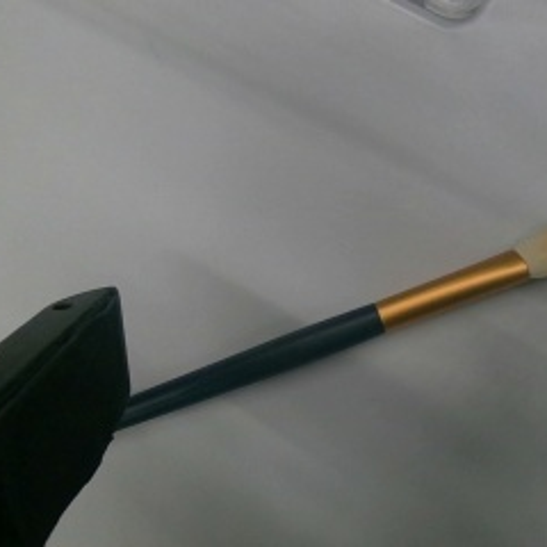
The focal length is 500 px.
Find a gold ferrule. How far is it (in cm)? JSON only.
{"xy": [500, 272], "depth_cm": 11.2}
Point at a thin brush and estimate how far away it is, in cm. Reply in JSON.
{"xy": [543, 256], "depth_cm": 11.4}
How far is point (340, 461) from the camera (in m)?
0.116
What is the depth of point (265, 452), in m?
0.118
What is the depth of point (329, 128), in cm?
12.7
